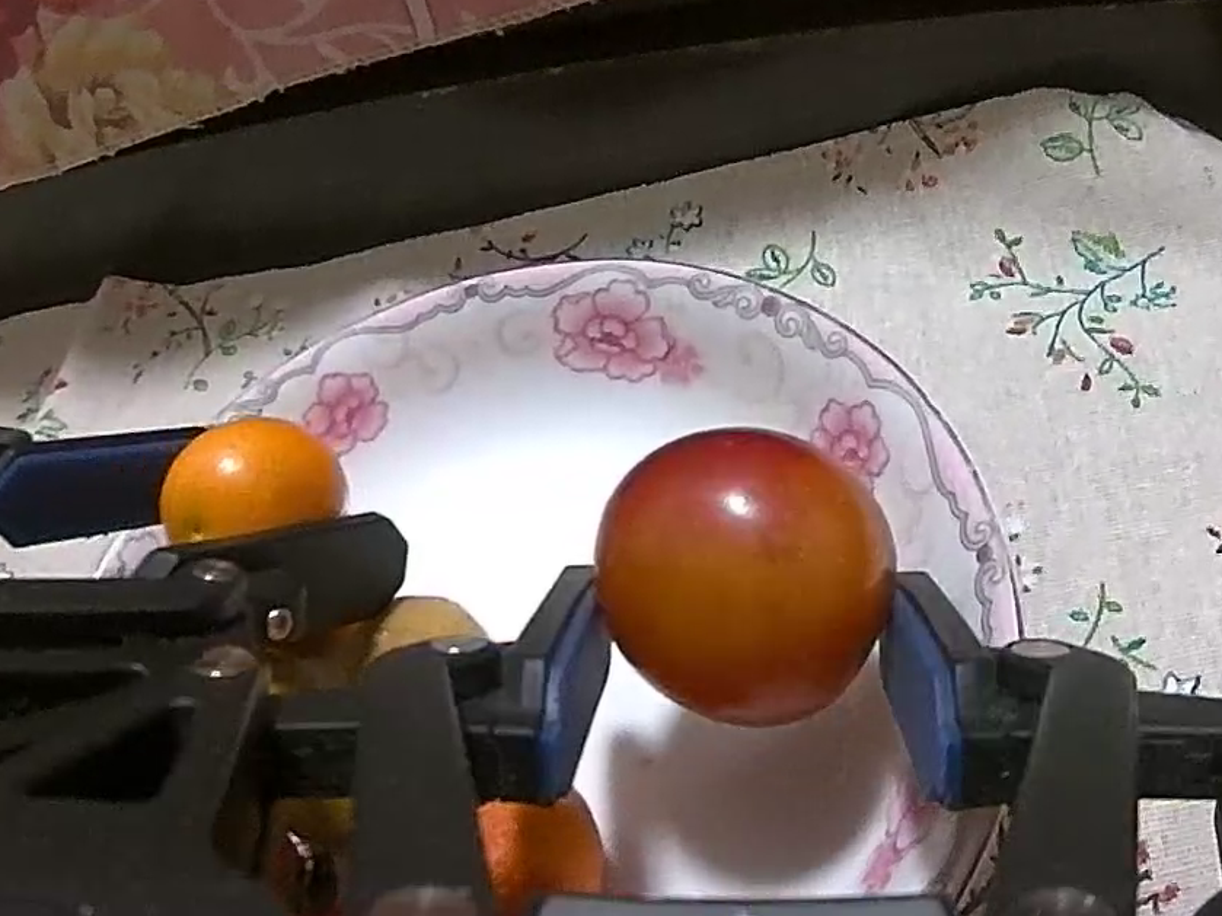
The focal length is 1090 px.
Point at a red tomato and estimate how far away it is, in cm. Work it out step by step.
Pixel: (747, 564)
Edges: (616, 489), (867, 656)
Size in the image = sqrt((867 - 616)^2 + (656 - 489)^2) = 301 px
True size ≈ 3.7 cm
Depth = focal length * true size / size in the image = 1090 * 3.7 / 301 = 13.4 cm
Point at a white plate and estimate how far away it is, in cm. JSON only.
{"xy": [490, 412], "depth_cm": 23.3}
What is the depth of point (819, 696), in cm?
12.6
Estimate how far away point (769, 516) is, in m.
0.12
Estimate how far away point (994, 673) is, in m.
0.10
